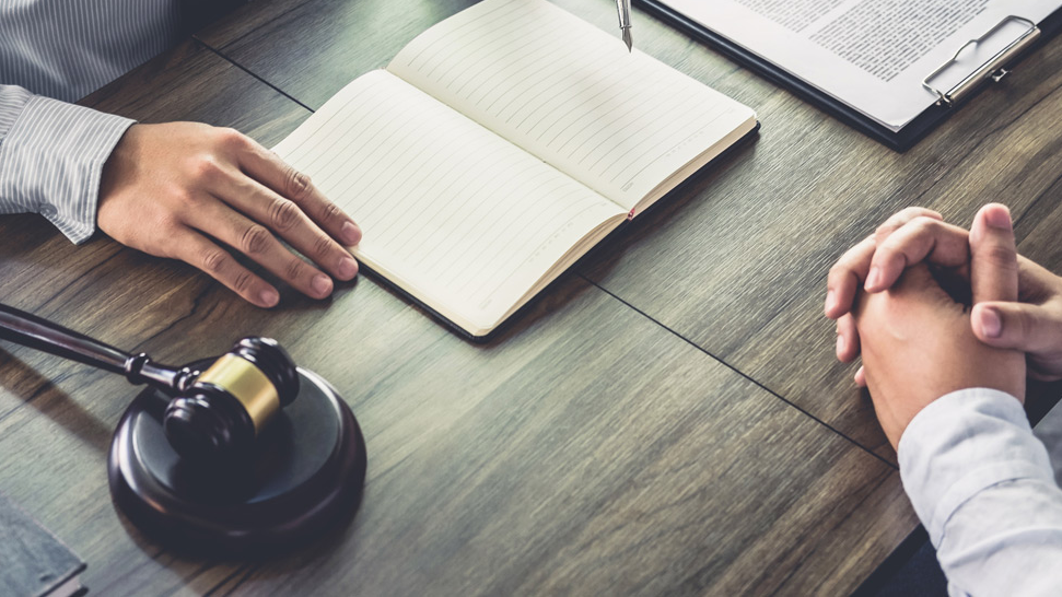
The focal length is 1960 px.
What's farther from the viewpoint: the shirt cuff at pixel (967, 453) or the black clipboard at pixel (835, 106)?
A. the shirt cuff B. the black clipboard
B
